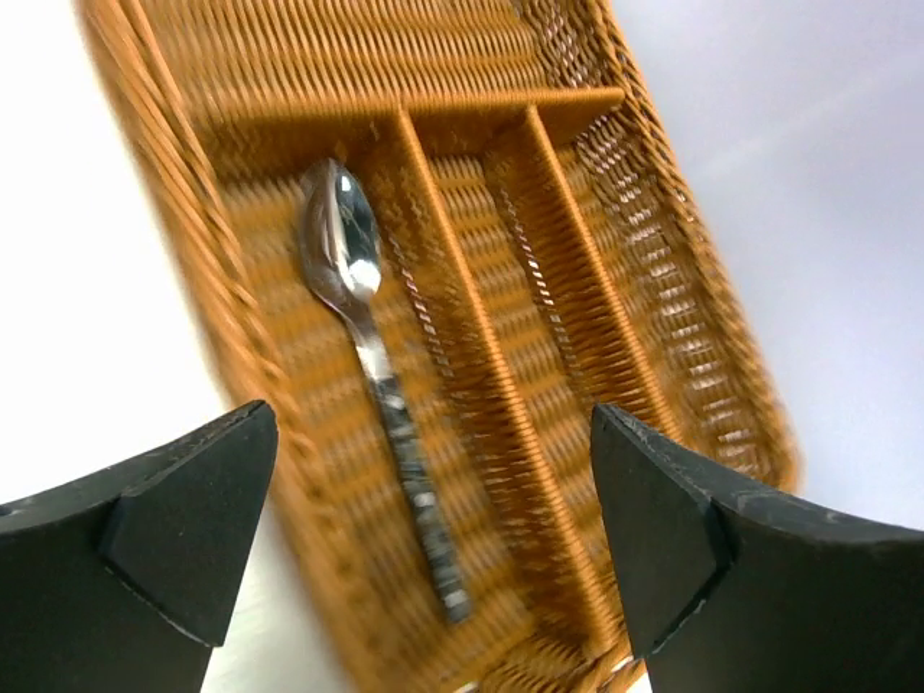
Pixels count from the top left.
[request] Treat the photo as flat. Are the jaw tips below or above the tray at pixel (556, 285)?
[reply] Below
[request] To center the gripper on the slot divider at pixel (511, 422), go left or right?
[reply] Right
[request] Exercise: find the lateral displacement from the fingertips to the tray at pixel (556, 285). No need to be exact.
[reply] Right: 64 millimeters
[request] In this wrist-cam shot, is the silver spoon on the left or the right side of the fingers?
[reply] Left
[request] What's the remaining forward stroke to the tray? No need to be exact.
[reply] Approx. 152 millimeters
